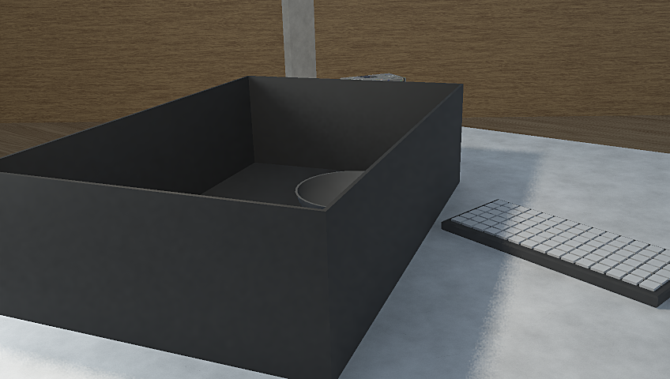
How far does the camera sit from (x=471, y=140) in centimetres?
134.9

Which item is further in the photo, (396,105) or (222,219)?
(396,105)

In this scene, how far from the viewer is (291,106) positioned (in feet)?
3.799

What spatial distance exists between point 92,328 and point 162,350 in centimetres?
8.5

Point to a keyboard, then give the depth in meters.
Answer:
[570,249], 0.786 meters

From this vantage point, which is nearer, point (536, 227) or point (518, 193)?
point (536, 227)

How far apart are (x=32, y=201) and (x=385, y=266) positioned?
37.0 centimetres

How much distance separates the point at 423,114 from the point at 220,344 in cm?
60.5

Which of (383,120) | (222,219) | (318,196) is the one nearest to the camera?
(222,219)

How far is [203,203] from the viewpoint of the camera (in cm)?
55.2

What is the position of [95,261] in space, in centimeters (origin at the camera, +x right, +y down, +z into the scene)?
(-23.5, 7.1, 62.3)

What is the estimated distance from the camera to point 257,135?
1.204 metres

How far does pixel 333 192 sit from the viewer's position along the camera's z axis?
3.225ft

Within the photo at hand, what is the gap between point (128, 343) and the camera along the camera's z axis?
2.112ft

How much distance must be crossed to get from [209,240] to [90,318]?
18.9 cm

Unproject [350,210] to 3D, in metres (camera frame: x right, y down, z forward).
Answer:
(0.014, 0.019, 0.566)

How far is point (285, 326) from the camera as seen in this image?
0.562 metres

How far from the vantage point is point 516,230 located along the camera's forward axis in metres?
0.844
